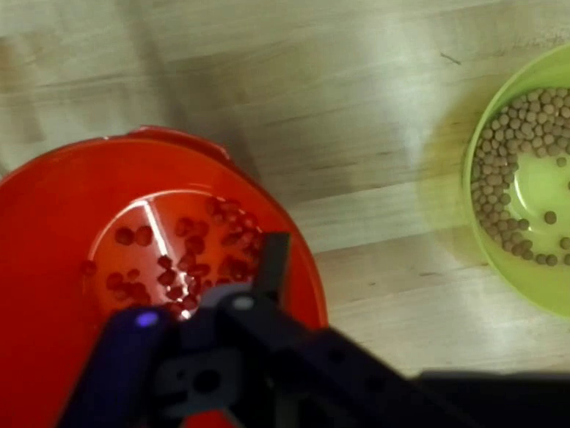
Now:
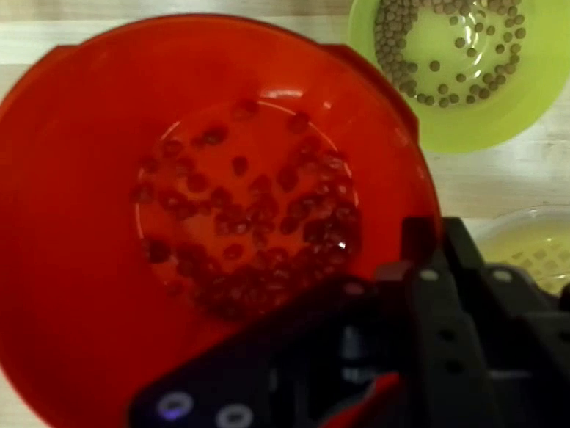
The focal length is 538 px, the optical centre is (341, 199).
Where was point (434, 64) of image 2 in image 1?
[549, 215]
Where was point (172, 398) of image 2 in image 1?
on the gripper
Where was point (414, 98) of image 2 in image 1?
[531, 259]
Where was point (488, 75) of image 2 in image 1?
out of view
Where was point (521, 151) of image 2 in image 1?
out of view
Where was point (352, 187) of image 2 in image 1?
out of view
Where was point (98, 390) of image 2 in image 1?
out of view
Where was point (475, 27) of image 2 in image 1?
out of view
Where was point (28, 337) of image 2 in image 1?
out of view
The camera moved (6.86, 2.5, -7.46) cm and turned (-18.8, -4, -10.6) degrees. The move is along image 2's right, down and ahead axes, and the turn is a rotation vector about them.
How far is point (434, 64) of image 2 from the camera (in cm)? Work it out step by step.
Same point in image 1: (549, 215)
Lens distortion: small
With the camera's turn undone = (549, 215) rotated by (18.8, 4, 10.6) degrees = (611, 78)
Shift in x = 611 − 434 = 177 px
Pixels from centre = 611 − 341 = 270 px
Depth = (focal length × move right − pixels from centre × move ahead) ÷ shift = (538 × 6.86 − 270 × (-7.46)) ÷ 177 = (3690.68 − (-2014.2)) ÷ 177 = 5704.88 ÷ 177 = 32.2 cm
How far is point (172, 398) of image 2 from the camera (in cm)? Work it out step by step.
Same point in image 1: it moves with the camera, so can't triangulate
Depth by eye ≈ 8.7 cm
